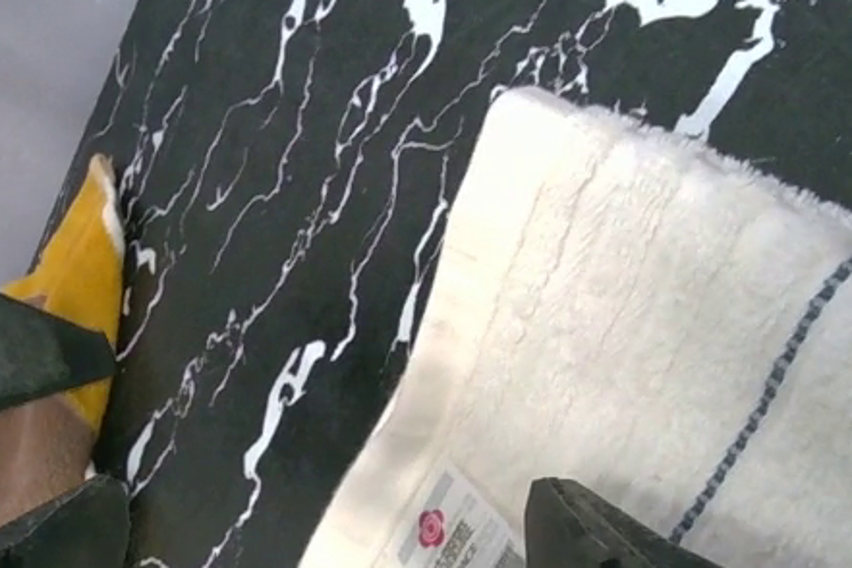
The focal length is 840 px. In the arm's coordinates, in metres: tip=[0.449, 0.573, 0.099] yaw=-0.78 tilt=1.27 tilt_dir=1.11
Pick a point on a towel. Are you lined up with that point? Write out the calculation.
Towel: pixel (843, 412)
Going straight down, the gripper lands at: (478, 513)
Error right in the image ≈ 0.074 m
Error up in the image ≈ 0.010 m
Image right, in the arm's axes = (cos(yaw), sin(yaw)) = (cos(-0.78), sin(-0.78)) = (0.711, -0.703)
Image up, in the arm's axes = (-sin(yaw), cos(yaw)) = (0.703, 0.711)
Move = error right × image right + error up × image up = 0.074 × (0.711, -0.703) + 0.010 × (0.703, 0.711) = (0.060, -0.045) m
Target = tip + move = (0.449, 0.573) + (0.060, -0.045) = (0.509, 0.528) m
Length of the move = √(0.060² + (-0.045)²) = 0.075 m
Lined up (within 0.02 m)? 0.075 ≥ 0.02, so no
